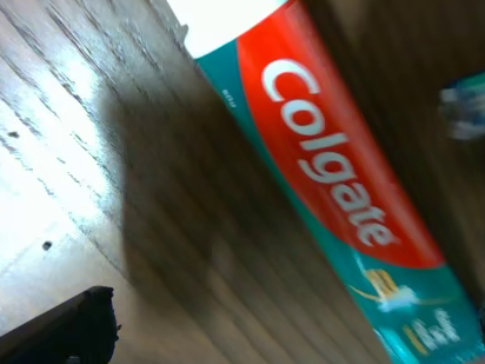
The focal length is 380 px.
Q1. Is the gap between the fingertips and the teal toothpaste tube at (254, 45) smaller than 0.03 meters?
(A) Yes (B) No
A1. (B)

